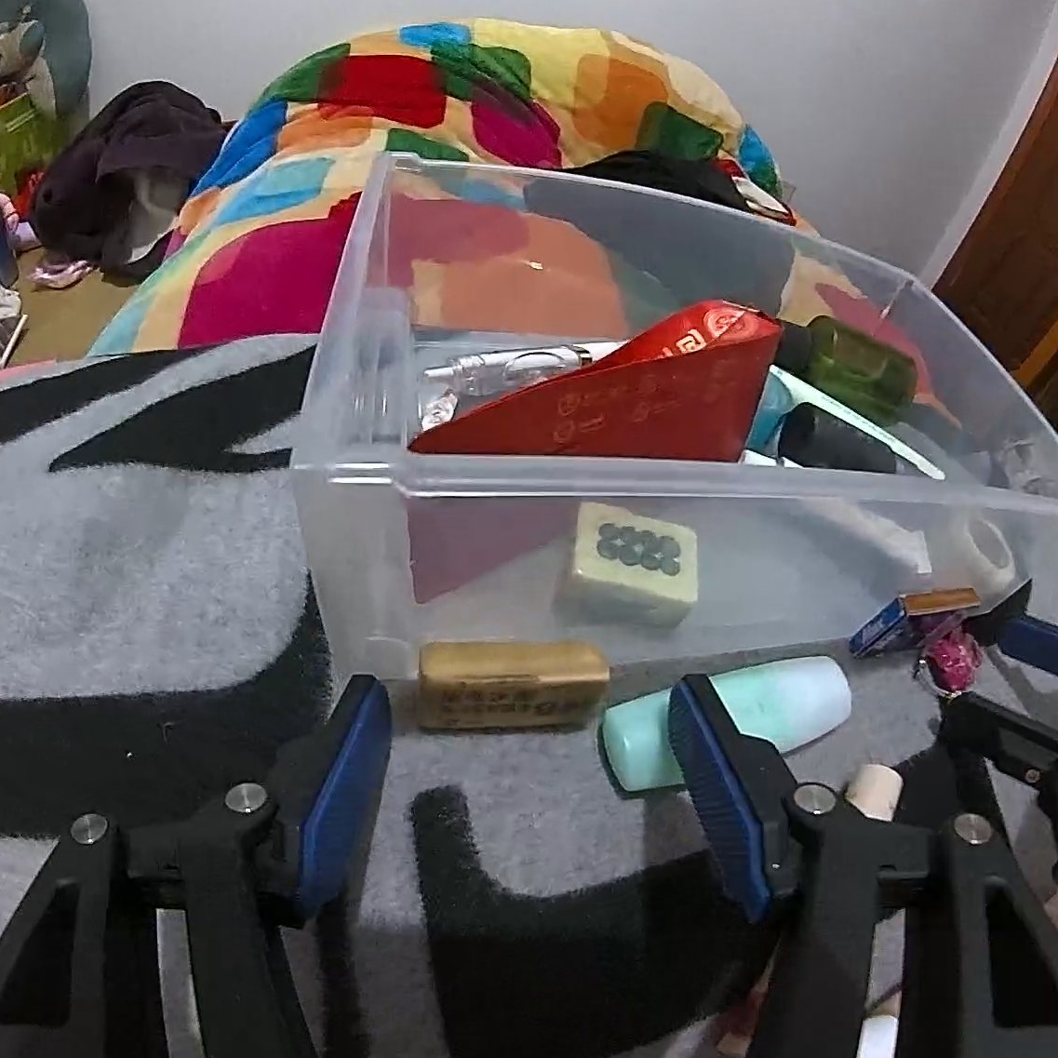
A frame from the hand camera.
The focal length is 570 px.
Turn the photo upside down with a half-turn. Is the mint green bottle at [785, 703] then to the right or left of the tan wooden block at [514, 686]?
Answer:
Left.
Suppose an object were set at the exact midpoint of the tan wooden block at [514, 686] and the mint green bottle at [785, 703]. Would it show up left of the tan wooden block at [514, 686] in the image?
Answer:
No.
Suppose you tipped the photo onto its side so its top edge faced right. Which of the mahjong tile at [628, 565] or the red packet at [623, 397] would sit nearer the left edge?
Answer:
The mahjong tile.
